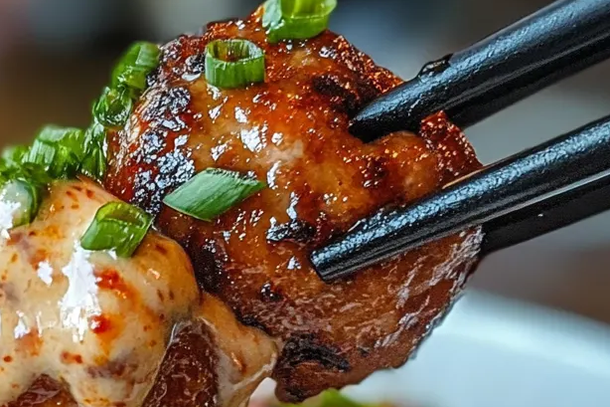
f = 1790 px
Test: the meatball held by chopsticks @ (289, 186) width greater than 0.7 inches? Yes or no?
Yes

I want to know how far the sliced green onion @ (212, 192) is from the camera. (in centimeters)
Depth: 18.0 centimeters.

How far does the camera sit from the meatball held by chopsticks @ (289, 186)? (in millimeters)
Estimated at 181 millimeters.

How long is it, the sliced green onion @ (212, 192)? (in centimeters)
About 1.0 centimeters.

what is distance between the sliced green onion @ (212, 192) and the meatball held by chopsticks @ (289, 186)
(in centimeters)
Approximately 0.8 centimeters.

